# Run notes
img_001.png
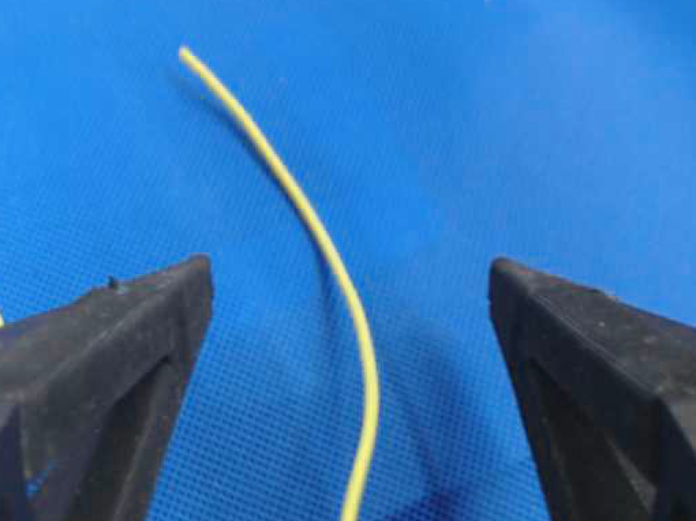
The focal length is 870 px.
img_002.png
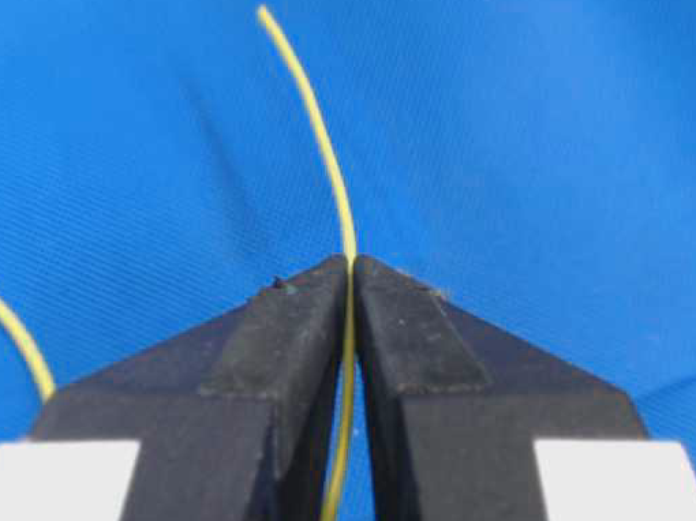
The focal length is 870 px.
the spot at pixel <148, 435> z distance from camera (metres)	0.071
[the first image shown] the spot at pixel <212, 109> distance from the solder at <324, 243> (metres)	0.043
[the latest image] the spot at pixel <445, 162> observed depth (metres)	0.217
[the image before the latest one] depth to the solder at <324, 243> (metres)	0.178
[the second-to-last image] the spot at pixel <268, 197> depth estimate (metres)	0.184
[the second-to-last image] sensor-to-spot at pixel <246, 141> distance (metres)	0.191
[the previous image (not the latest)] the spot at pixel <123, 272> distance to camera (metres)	0.173
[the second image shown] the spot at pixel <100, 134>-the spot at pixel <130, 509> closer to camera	spot at pixel <130, 509>
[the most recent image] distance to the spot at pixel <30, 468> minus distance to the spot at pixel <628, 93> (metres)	-0.159
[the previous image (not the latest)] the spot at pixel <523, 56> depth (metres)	0.210
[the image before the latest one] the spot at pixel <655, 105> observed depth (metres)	0.207
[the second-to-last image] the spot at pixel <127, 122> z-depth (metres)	0.190
